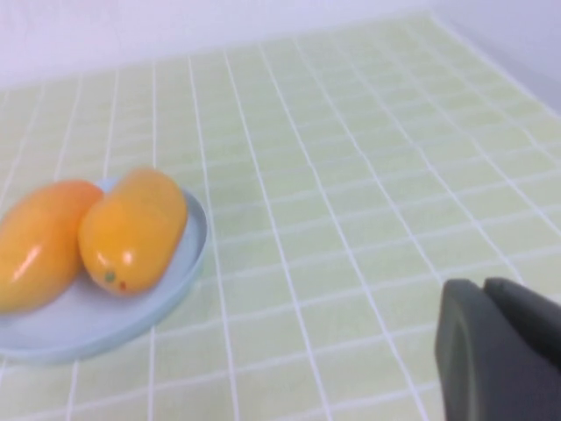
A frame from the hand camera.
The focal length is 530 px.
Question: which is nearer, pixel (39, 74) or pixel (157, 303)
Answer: Pixel (157, 303)

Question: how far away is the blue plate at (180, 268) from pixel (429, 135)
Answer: About 27.8 cm

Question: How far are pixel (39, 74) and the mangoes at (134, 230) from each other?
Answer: About 50.7 cm

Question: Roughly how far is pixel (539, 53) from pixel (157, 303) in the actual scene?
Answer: About 68.7 cm

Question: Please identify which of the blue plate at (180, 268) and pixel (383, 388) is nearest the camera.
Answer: Pixel (383, 388)

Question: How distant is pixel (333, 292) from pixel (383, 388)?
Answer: About 8.3 cm

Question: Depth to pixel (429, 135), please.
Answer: About 52.0 cm

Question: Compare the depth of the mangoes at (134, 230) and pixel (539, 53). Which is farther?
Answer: Pixel (539, 53)

